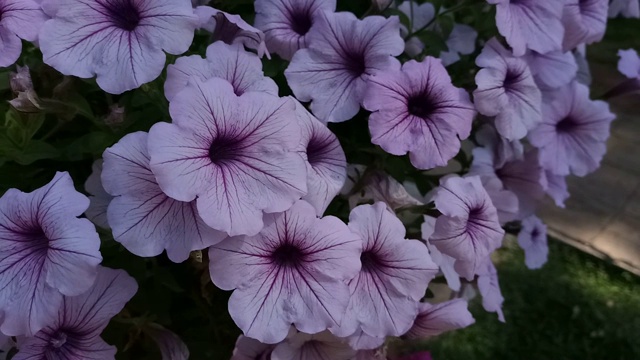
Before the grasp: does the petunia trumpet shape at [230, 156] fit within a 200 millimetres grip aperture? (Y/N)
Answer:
Y
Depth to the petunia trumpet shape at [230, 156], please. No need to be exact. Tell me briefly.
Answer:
Maybe 462 millimetres.
